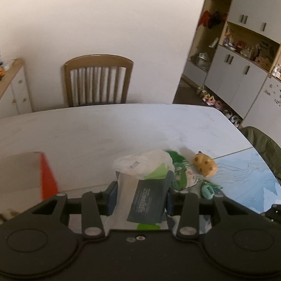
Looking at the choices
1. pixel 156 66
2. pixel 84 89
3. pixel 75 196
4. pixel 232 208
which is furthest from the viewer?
pixel 156 66

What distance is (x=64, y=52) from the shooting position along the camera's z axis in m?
0.865

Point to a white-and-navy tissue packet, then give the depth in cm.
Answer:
[143, 194], 13.4 cm

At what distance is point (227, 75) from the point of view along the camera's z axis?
203.1 cm

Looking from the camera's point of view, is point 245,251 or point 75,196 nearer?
point 245,251

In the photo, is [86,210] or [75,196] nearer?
[86,210]

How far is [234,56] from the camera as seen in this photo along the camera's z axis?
5.969ft

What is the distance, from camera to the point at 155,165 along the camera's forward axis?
15.2 cm

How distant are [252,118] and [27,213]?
7.729 ft

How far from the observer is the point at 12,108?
0.617m

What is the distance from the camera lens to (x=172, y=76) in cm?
132.8

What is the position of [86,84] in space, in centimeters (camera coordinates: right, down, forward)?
(-36.1, -38.3, 99.9)

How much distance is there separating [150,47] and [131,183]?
1185mm

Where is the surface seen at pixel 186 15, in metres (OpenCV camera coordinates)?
(0.345, -0.966, 0.930)

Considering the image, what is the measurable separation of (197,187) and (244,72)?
2166 millimetres

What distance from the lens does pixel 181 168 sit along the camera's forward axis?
363 mm

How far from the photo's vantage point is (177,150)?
45.7cm

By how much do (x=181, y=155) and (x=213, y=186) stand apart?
12.9 cm
